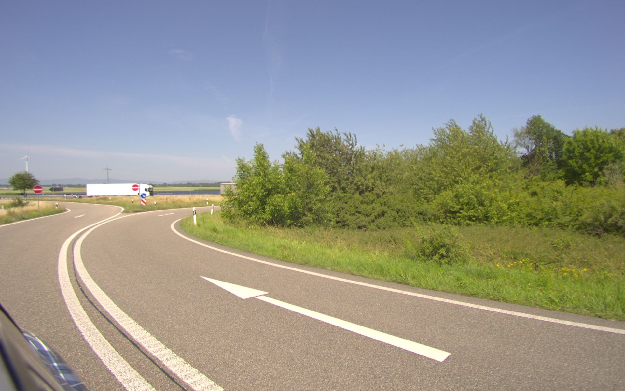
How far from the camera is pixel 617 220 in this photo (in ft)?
49.9

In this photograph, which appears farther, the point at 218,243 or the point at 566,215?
the point at 566,215

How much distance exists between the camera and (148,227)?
18739mm

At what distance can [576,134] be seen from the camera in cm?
4651

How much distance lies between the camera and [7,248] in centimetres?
1021

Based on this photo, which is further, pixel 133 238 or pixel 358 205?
pixel 358 205

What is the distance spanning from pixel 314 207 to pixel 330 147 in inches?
476

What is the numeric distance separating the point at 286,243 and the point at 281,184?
8.52 m

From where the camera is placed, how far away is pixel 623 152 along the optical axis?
144 feet

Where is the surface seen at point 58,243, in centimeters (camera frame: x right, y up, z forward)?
(-872, -167, 1137)

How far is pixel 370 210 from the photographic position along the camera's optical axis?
22.6 m

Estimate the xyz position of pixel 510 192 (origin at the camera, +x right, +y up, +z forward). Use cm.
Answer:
(1387, 16, 2221)

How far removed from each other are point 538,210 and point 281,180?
1807cm

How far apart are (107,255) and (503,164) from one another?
27995 mm

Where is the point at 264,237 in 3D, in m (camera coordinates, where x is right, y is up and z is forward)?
(-1.84, -1.76, 13.74)

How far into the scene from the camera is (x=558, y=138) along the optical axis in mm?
57992

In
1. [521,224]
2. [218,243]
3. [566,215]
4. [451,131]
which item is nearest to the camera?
[218,243]

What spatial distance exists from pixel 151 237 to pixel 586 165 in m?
55.2

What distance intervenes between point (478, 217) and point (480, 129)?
36.9 feet

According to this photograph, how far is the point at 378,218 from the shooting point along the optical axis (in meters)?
22.5

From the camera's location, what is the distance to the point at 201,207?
47.4m

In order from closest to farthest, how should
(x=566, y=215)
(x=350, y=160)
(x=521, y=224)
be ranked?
(x=521, y=224) < (x=566, y=215) < (x=350, y=160)

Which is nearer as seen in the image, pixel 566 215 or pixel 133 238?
pixel 133 238
